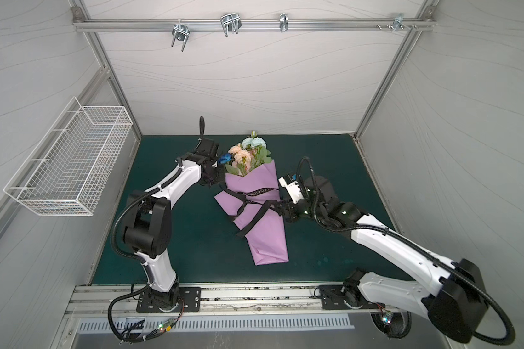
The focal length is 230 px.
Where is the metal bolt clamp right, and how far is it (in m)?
(398, 20), 0.783 m
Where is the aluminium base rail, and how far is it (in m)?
(245, 298), 0.765 m
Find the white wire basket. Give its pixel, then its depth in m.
(83, 158), 0.727 m
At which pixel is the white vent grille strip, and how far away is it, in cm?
(181, 324), 71.2 cm
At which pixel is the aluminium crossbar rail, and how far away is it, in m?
(81, 25), 0.789 m
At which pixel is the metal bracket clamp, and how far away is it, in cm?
(284, 24), 80.1 cm
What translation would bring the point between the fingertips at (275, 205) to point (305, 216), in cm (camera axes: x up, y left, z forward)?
-0.8, -7.2, -11.4
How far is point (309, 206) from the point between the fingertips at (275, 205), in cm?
15.3
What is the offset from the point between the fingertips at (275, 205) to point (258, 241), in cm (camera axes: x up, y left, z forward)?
-14.8, 5.3, 5.9
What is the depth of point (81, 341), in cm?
69.5
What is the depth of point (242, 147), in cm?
114.5
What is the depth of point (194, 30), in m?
0.867
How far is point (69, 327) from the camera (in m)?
0.703
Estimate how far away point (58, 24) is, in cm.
73.1
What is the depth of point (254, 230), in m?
0.854
